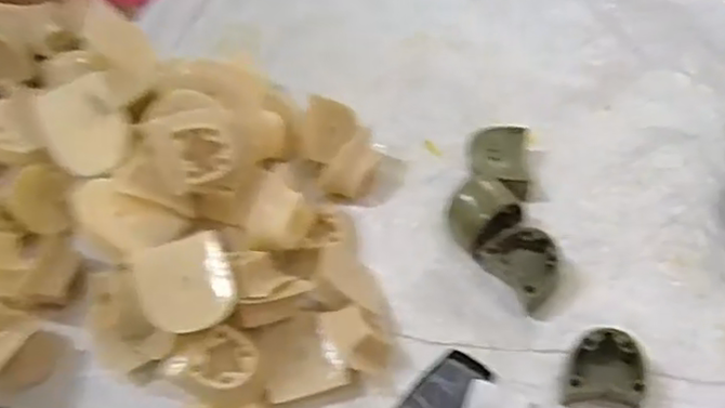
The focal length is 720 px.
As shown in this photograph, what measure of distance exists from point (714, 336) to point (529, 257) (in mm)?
122

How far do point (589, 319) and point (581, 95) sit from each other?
0.178 metres

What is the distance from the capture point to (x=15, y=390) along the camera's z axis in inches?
17.73

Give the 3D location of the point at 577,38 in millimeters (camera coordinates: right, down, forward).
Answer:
(165, -127, 538)

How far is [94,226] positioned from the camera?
1.340ft

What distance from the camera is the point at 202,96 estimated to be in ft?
1.386

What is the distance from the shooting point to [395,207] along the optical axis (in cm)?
47.8

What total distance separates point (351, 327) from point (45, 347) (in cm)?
18.5

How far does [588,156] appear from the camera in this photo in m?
0.479

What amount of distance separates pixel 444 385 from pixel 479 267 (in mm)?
83

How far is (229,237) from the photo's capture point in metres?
0.446

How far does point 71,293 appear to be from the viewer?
1.527ft

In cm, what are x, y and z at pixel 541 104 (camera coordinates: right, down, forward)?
(13.1, -7.3, 51.3)

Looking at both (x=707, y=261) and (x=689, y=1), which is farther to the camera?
(x=689, y=1)

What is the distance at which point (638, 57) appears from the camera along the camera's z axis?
514 mm

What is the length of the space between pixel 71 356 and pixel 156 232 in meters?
0.096

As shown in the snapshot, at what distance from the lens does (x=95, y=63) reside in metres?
0.501

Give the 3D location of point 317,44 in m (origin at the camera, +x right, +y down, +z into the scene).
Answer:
(-0.028, -0.121, 0.585)

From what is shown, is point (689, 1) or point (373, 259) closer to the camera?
point (373, 259)

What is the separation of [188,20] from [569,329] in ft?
1.250
